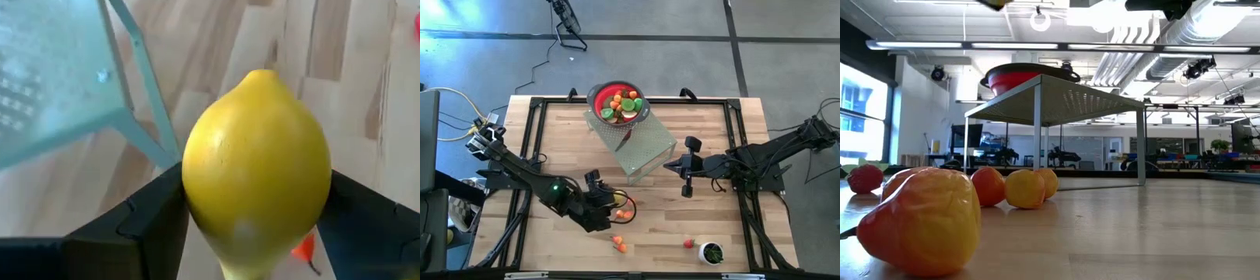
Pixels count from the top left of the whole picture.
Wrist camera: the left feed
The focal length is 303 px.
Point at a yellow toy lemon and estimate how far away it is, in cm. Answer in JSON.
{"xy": [257, 173], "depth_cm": 7.6}
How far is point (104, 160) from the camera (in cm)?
33.8
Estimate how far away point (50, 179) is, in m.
0.338
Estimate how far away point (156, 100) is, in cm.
36.2
